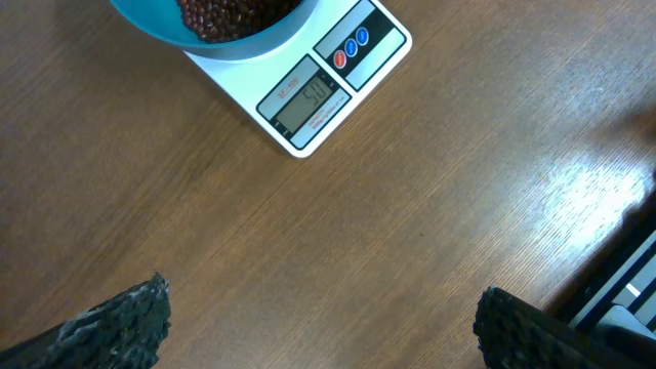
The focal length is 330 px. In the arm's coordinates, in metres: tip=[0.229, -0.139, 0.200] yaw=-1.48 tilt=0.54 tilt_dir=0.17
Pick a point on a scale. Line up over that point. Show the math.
Scale: at (299, 86)
Where the gripper would land: (337, 241)
Offset right in the picture ≈ -0.035 m
Offset up in the picture ≈ 0.137 m
Picture right, in the arm's axes = (cos(yaw), sin(yaw)) = (cos(-1.48), sin(-1.48)) = (0.091, -0.996)
Picture up, in the arm's axes = (-sin(yaw), cos(yaw)) = (0.996, 0.091)
Move = offset right × picture right + offset up × picture up = -0.035 × (0.091, -0.996) + 0.137 × (0.996, 0.091) = (0.133, 0.047) m
Target = tip + move = (0.229, -0.139) + (0.133, 0.047) = (0.362, -0.092) m
Length of the move = √(0.133² + 0.047²) = 0.141 m
Lined up to begin with (within 0.02 m)? 0.141 ≥ 0.02, so no
